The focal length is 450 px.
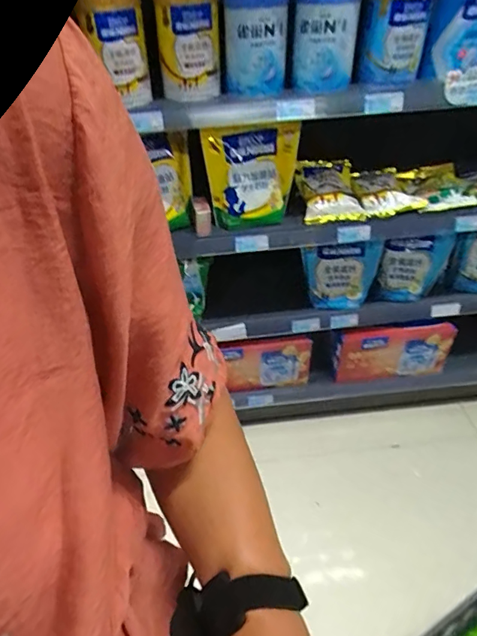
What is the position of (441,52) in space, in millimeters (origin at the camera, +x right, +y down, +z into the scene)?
(485, -637, 1146)

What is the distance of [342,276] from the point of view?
136.6 centimetres

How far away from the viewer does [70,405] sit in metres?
0.193

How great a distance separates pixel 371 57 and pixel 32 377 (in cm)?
120.6

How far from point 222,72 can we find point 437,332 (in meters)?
0.966

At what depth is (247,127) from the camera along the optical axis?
1.121m

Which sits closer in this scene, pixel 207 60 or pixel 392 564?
pixel 207 60

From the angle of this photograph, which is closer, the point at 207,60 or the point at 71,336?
the point at 71,336

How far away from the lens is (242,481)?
0.346 metres

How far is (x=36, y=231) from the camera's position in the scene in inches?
6.76

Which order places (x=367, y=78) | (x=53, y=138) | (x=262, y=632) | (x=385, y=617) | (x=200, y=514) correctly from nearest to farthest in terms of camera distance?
(x=53, y=138), (x=262, y=632), (x=200, y=514), (x=367, y=78), (x=385, y=617)

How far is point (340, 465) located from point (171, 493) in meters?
1.341

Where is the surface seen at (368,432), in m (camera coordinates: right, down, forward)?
(0.452, 0.402, 1.585)

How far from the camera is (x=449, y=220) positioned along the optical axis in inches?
49.66

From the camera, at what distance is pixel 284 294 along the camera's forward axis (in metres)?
1.422

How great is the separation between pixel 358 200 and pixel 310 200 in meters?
0.130

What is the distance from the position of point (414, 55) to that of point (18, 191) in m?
1.263

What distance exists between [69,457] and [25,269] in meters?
0.086

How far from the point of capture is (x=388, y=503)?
149.6 centimetres

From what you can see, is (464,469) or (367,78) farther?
(464,469)

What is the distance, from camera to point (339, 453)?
157.6 centimetres

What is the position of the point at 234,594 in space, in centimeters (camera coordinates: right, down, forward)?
(-0.3, 18.3, 29.1)

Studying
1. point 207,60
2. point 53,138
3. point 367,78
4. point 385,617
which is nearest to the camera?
point 53,138
